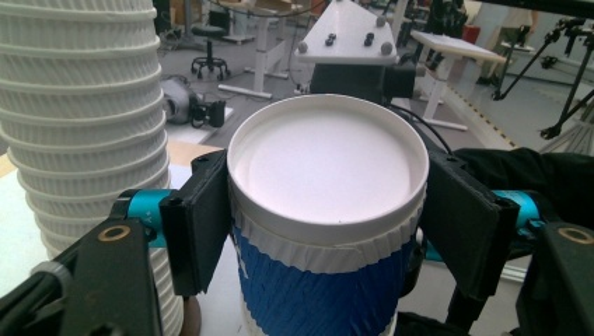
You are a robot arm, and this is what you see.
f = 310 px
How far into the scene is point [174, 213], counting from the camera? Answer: ~7.4 centimeters
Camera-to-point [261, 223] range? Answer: ~8.0 centimeters
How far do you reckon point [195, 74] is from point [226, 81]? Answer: ~31.5 centimeters
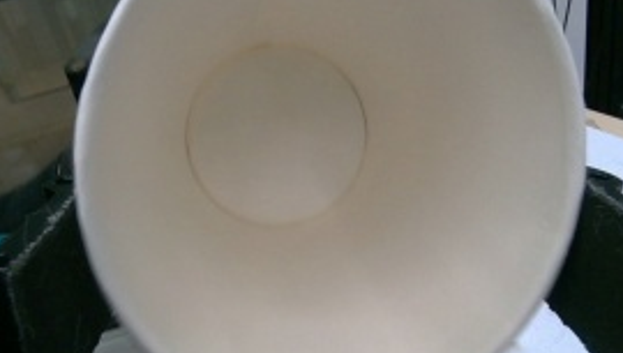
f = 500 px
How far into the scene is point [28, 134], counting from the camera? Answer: ~221.8 centimeters
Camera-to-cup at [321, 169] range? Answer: ~14.7 centimeters
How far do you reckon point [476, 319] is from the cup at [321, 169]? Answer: ~6.9 centimeters
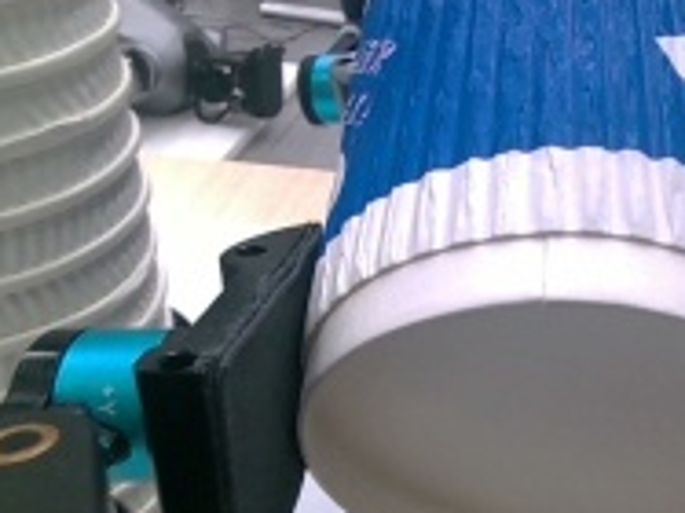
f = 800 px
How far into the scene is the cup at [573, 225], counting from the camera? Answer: ~7.5 centimeters
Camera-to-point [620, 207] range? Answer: ~7.6 centimeters
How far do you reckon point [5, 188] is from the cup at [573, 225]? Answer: ~13.3 centimeters
